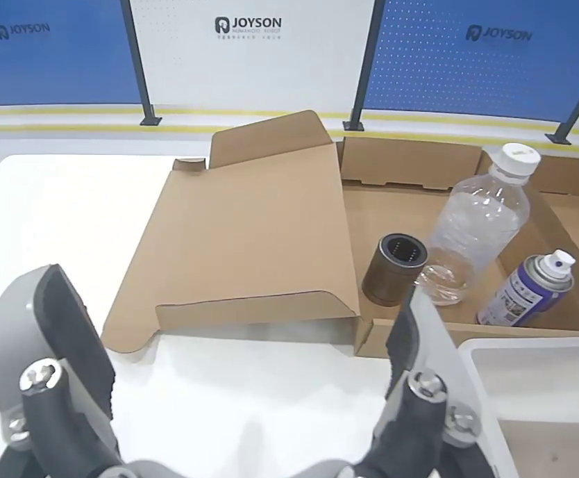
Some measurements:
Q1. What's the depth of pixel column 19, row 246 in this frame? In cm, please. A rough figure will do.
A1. Around 41 centimetres

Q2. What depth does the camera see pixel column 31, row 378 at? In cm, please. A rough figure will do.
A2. Around 7 centimetres

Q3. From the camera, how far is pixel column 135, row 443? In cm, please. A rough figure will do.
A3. Around 26 centimetres

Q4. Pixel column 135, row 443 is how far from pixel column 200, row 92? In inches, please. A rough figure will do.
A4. Around 98 inches

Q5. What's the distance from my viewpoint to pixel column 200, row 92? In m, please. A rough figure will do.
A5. Around 2.37 metres

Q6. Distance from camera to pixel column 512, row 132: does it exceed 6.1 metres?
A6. No

